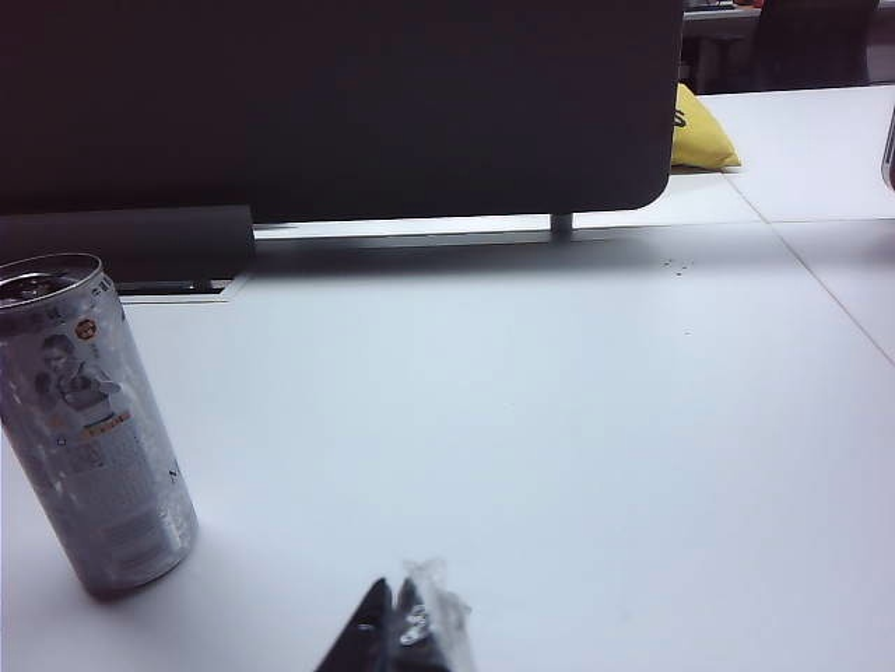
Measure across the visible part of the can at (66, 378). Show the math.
Physical size ≈ 15.2 cm
Edges: (24, 260), (141, 587)
Size in pixels = √((141 - 24)² + (587 - 260)²) = 347 px
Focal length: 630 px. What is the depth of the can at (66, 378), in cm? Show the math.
Depth = focal length × physical size / size in pixels = 630 × 15.2 / 347 = 27.6 cm
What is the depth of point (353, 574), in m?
0.29
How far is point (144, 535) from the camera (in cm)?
28.3
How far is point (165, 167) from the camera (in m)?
0.63
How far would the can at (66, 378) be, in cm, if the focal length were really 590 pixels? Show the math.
Depth = focal length × physical size / size in pixels = 590 × 15.2 / 347 = 25.8 cm
